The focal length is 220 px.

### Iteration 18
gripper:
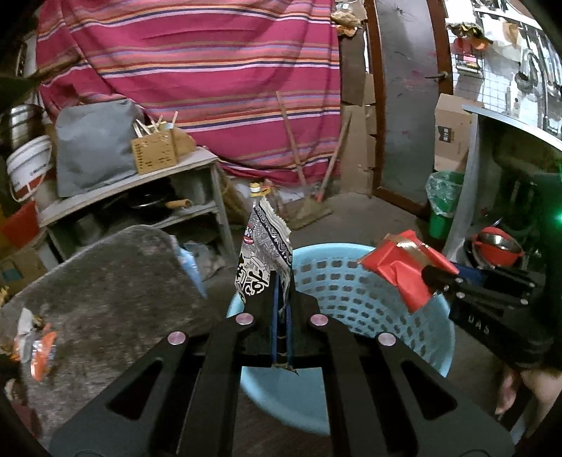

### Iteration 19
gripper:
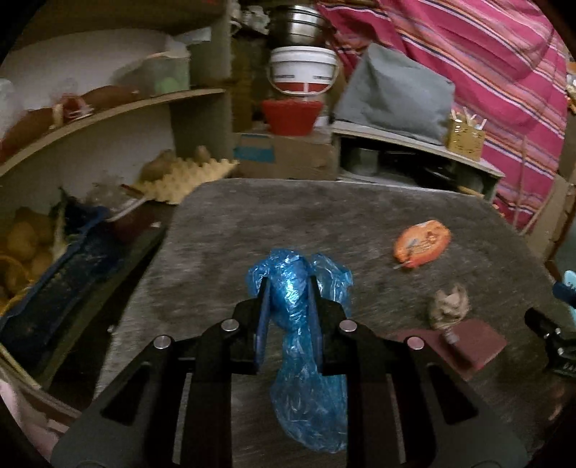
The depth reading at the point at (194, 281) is 236 mm.
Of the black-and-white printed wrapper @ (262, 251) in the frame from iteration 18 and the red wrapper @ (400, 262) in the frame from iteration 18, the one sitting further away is the red wrapper.
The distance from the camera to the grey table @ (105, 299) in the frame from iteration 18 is 233 mm.
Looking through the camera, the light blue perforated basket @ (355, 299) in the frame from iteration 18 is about 332 mm away.
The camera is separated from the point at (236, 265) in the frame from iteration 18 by 970 mm.
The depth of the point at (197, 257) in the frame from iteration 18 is 945 mm.
